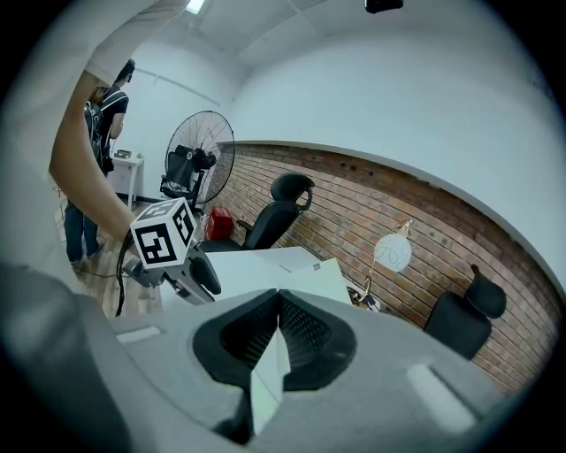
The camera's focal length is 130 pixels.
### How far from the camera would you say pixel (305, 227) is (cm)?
Roughly 95.1 cm.

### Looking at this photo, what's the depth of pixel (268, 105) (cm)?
Roughly 117.3 cm.

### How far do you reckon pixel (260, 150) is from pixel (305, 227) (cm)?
Roughly 102.4 cm.

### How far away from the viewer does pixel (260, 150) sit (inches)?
Roughly 54.1 in.

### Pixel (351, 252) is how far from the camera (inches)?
Roughly 28.9 in.

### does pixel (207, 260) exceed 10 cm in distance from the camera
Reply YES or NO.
YES.

